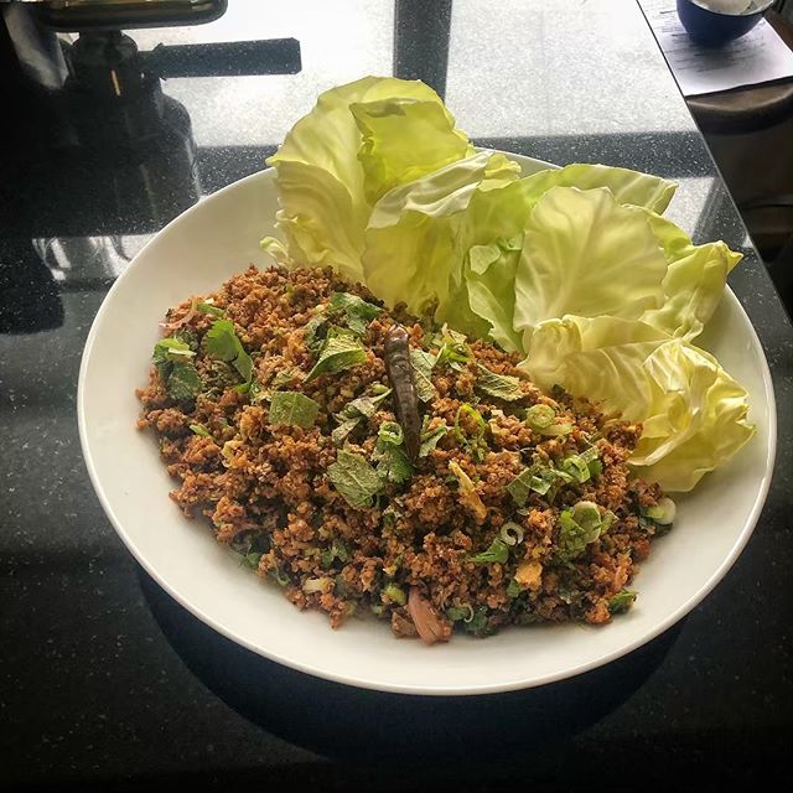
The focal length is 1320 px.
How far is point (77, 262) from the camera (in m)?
0.697
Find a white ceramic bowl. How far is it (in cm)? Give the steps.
Location: (371, 641)
Opposite edges: (78, 398), (703, 596)
Apparent size = sqrt((703 - 78)**2 + (596 - 398)**2) = 656 px
Actual size ~ 26.5 cm
Distance from the camera = focal length * actual size / apparent size = 1320 * 26.5 / 656 = 53.3 cm
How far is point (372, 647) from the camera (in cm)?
51.2
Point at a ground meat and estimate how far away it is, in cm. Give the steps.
Location: (413, 506)
Opposite edges: (153, 372), (636, 573)
Apparent size = sqrt((636 - 153)**2 + (573 - 372)**2) = 523 px
Actual size ~ 21.0 cm
Distance from the camera = focal length * actual size / apparent size = 1320 * 21.0 / 523 = 53.0 cm
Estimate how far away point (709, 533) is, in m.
0.531
